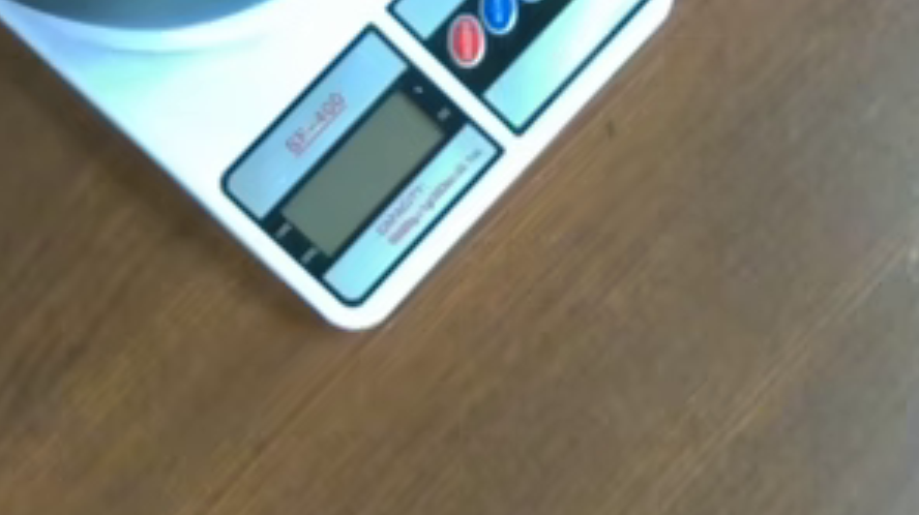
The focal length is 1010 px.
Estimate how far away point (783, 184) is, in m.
0.326
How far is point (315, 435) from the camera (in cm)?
31.4
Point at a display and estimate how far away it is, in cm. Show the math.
Location: (330, 206)
Edges: (305, 233), (421, 112)
Size in pixels = sqrt((421 - 305)^2 + (233 - 112)^2) = 168 px
Actual size: about 5.1 cm
Distance = focal length * actual size / size in pixels = 1010 * 5.1 / 168 = 30.7 cm
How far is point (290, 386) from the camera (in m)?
0.315
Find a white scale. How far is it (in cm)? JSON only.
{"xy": [346, 113], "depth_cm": 30.3}
